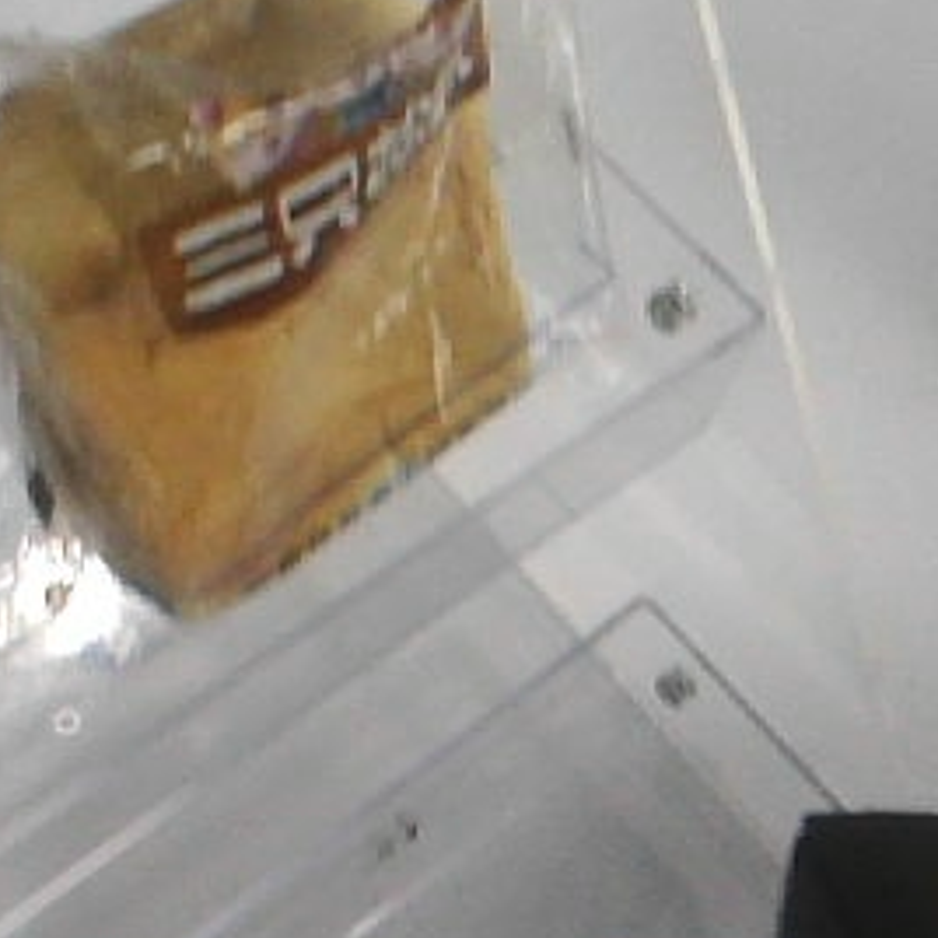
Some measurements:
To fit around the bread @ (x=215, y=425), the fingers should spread 7.5 cm.
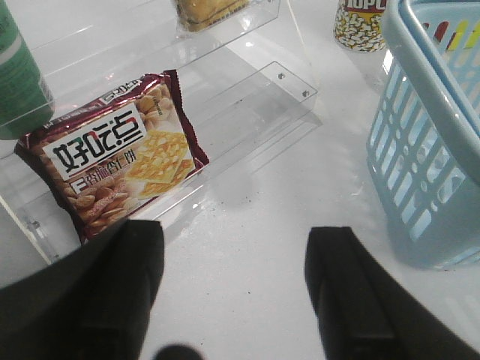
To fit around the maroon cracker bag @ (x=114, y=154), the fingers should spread 13.3 cm.
